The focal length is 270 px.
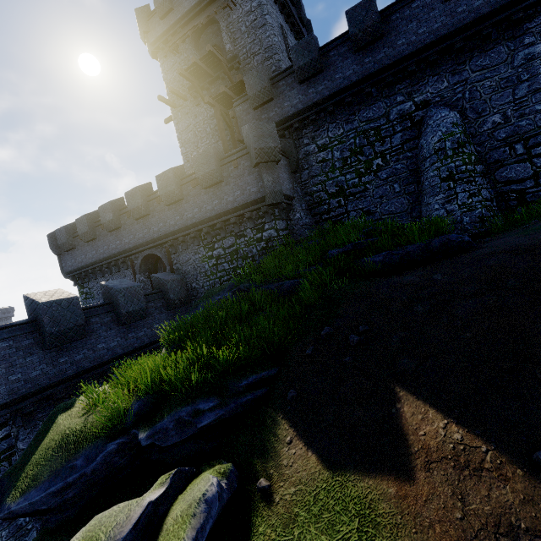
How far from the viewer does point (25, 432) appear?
9.80m

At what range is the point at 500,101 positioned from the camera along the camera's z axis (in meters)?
11.7

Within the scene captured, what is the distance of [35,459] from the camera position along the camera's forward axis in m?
6.14

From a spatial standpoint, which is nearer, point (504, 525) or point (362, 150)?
point (504, 525)

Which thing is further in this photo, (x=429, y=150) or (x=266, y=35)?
(x=266, y=35)

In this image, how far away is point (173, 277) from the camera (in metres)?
16.0

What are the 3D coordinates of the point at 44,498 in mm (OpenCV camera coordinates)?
(-4575, 4609, 5473)

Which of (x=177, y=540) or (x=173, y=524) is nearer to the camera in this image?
(x=177, y=540)

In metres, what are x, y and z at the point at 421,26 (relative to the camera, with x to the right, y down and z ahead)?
(6.83, -11.04, 12.24)

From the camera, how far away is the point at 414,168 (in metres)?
13.4

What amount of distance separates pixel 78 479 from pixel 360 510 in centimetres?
566

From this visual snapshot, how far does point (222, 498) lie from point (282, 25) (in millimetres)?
26203

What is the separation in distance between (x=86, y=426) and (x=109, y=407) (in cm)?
74

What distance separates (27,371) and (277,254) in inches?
414

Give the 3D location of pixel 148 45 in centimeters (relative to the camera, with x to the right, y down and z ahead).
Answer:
(-976, -1800, 2161)

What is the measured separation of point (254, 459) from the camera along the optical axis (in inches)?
204

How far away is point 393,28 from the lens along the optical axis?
12727mm

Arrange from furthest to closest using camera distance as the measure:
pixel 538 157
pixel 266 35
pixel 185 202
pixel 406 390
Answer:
pixel 266 35
pixel 185 202
pixel 538 157
pixel 406 390

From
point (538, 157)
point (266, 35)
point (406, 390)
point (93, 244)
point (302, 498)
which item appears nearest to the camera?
point (302, 498)

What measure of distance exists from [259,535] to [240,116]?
18.7m

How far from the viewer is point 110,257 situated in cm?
1983

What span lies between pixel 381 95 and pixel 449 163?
5.14m

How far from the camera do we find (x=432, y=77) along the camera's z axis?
12617 mm
